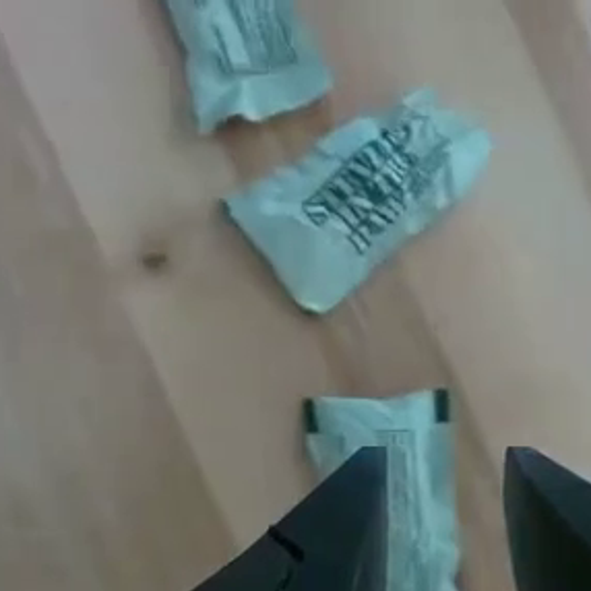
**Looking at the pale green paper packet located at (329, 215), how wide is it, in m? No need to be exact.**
~0.03m.

